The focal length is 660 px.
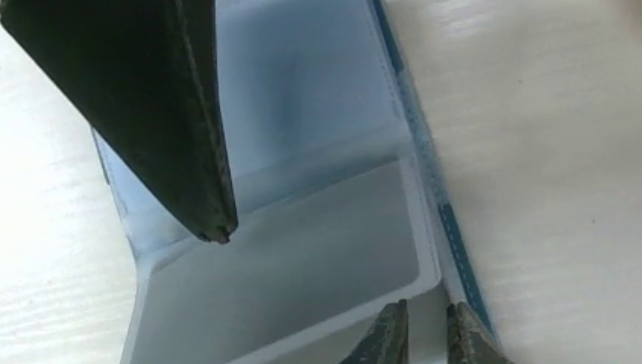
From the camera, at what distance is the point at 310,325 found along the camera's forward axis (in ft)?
0.520

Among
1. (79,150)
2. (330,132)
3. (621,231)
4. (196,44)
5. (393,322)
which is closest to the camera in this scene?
(393,322)

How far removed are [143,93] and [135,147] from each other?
19mm

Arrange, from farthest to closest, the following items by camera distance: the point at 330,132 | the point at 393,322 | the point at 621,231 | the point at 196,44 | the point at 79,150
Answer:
1. the point at 79,150
2. the point at 330,132
3. the point at 621,231
4. the point at 196,44
5. the point at 393,322

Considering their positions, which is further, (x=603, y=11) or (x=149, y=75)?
(x=603, y=11)

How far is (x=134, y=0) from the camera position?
147 millimetres

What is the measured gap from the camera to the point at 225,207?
17.5 centimetres

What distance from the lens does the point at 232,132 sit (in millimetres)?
213

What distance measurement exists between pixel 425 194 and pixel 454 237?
16 mm

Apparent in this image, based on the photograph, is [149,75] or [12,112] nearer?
[149,75]

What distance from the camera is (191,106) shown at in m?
0.156

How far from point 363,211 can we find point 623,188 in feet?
0.247

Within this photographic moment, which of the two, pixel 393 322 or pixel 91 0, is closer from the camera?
pixel 393 322

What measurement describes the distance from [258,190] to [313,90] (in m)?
0.035

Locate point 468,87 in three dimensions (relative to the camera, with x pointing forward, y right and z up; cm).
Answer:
(19.7, 4.5, 2.9)

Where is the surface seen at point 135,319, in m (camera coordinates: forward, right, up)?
(0.197, -0.052, -0.040)

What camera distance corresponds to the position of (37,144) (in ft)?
0.801

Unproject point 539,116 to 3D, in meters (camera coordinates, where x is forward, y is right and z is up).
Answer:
(0.189, 0.065, 0.020)

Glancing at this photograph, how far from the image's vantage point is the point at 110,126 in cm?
17.6

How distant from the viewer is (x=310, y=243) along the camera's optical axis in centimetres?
18.4

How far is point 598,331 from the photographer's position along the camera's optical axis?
0.177 m

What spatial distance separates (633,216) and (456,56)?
0.071 m
